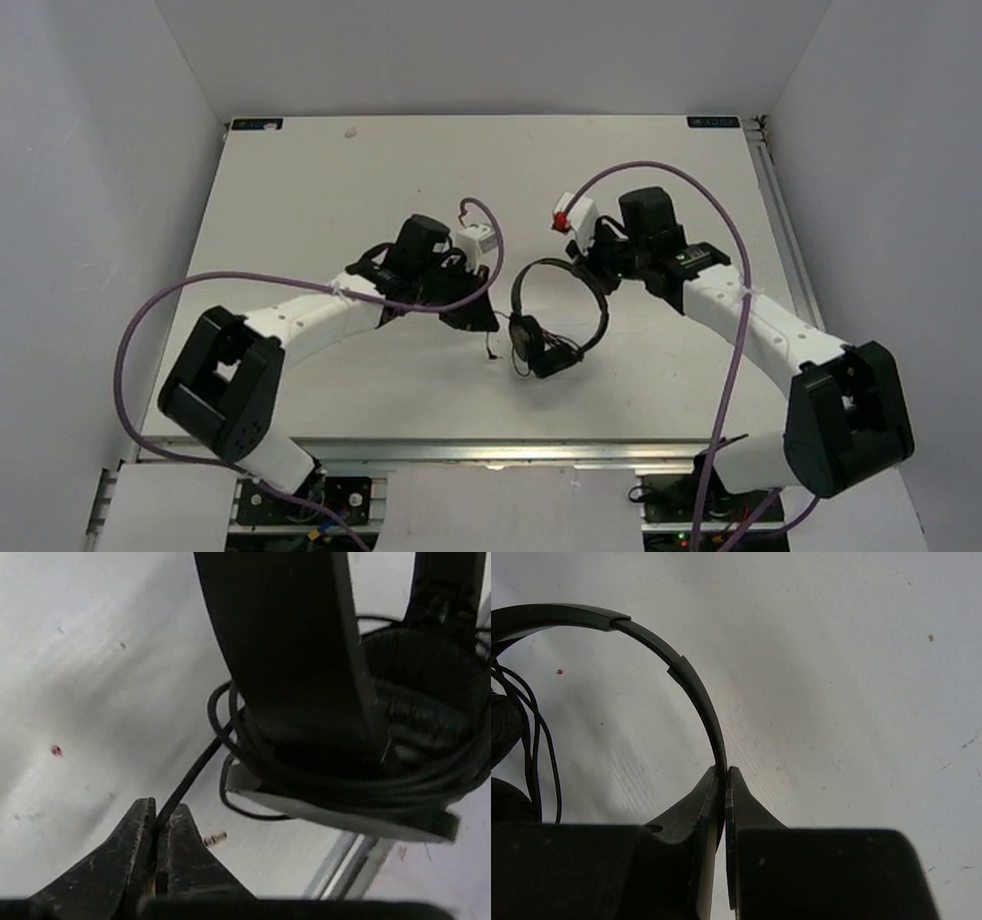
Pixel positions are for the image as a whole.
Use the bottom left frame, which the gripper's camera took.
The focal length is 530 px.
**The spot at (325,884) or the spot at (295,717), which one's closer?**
The spot at (295,717)

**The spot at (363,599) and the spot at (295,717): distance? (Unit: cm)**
21.9cm

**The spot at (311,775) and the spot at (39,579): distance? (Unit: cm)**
13.5cm

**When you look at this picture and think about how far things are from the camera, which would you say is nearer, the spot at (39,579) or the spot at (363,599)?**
The spot at (39,579)

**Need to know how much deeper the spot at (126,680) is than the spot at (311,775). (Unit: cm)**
9.1cm

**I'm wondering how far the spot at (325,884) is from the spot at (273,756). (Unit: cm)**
20.1cm

